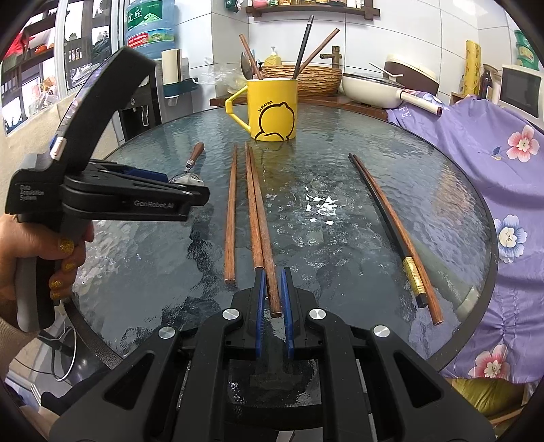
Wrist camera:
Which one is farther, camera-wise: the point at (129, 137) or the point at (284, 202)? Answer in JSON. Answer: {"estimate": "point at (129, 137)"}
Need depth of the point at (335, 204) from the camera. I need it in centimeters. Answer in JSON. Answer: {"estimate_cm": 19.6}
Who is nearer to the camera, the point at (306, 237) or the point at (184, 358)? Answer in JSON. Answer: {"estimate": "point at (184, 358)"}
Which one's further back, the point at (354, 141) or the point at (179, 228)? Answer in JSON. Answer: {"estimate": "point at (354, 141)"}
